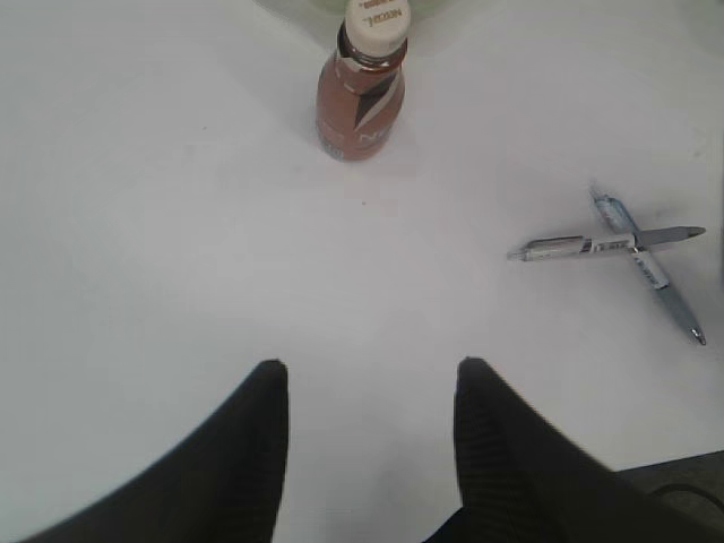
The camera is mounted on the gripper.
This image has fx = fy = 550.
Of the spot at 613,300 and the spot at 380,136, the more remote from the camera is the spot at 613,300.
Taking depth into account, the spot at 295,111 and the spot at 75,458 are 294 millimeters apart.
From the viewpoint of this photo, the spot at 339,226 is 425 millimeters away.
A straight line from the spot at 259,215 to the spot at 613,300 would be 283 millimeters long.
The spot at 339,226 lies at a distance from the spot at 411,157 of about 79 millimeters.
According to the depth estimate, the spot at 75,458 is 386 millimeters from the camera.
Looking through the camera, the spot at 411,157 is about 437 millimeters away.
